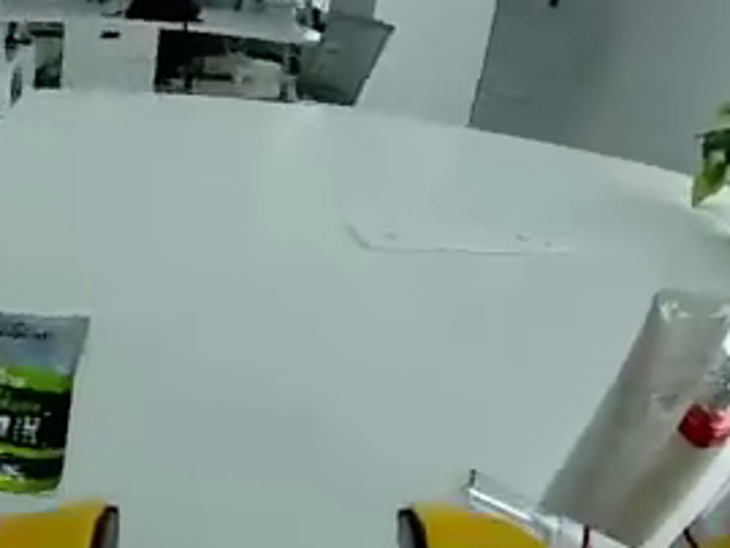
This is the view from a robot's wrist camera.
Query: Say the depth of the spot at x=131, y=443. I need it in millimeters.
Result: 298mm.
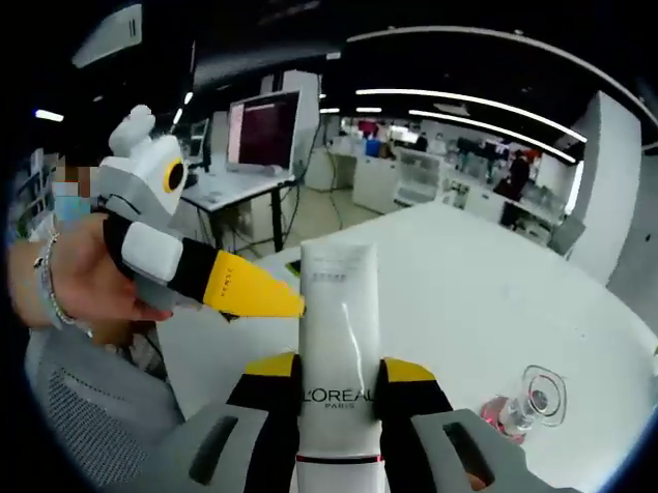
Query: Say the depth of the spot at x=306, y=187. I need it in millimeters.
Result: 3842mm.
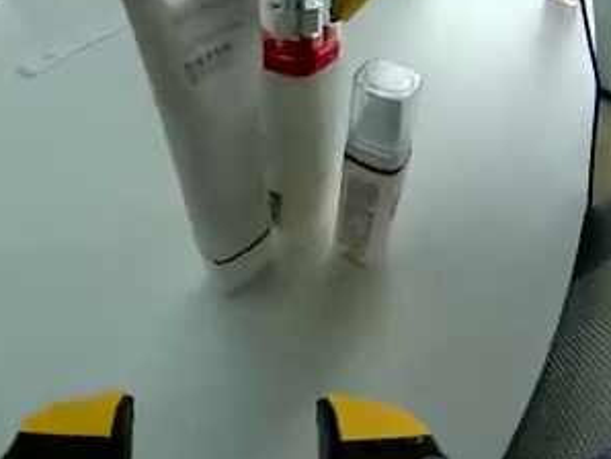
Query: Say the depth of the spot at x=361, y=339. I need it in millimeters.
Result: 231mm.
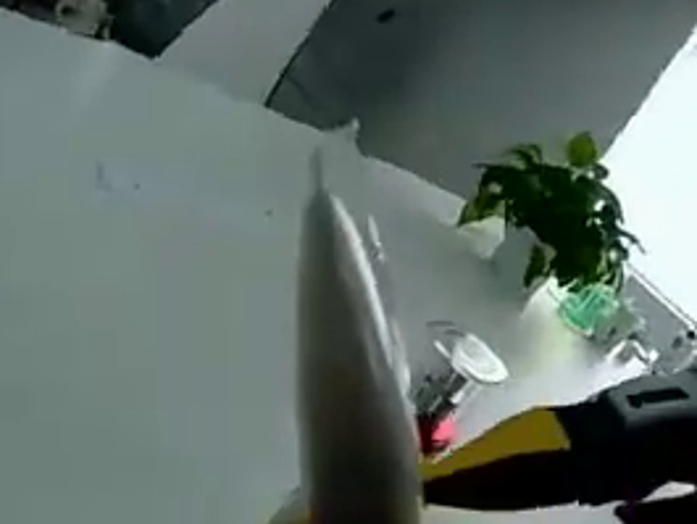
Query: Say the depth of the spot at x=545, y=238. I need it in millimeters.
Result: 1119mm.
